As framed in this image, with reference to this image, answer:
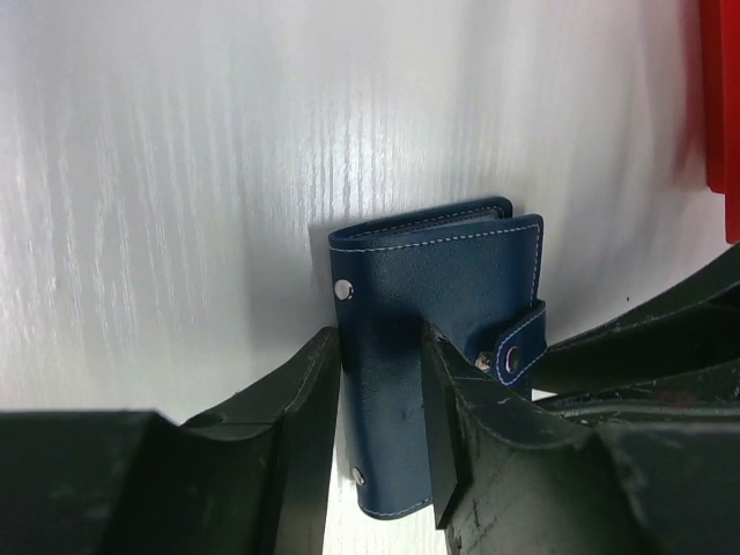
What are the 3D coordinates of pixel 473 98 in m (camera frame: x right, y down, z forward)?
(0.032, -0.059, 0.147)

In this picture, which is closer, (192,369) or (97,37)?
(97,37)

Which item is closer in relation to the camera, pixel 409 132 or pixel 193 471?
pixel 193 471

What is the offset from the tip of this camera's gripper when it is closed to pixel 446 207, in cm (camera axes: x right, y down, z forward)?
(2.3, -4.3, 0.3)

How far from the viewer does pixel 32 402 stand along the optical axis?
0.385 ft

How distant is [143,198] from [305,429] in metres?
0.077

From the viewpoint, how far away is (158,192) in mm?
116

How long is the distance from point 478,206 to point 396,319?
0.170 ft

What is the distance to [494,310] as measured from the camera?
0.516 feet

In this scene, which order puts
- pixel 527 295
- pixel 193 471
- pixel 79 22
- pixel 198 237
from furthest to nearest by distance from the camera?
pixel 527 295 → pixel 198 237 → pixel 79 22 → pixel 193 471

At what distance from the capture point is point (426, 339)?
0.424 feet

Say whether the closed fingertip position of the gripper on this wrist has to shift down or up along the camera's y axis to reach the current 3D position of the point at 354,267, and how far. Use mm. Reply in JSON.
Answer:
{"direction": "up", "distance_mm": 22}

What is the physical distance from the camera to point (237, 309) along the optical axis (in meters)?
0.134

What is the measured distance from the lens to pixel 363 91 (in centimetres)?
13.1

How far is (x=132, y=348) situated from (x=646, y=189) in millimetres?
209

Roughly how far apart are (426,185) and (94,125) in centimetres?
9.4

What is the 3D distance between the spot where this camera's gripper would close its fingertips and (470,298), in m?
0.033

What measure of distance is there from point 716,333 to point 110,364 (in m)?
0.194

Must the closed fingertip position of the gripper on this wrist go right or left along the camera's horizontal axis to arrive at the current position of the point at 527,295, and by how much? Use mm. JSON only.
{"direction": "right", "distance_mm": 54}

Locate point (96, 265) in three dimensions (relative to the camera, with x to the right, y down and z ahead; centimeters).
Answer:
(-7.1, -0.3, 11.4)

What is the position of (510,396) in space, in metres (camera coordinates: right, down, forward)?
(0.026, 0.023, 0.087)

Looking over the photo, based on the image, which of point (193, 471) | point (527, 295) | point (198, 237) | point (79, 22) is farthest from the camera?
point (527, 295)

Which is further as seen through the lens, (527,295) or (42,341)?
(527,295)

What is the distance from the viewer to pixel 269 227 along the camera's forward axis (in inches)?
5.15

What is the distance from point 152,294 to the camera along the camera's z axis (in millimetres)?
122

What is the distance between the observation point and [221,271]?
0.421 feet

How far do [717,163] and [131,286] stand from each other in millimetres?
240
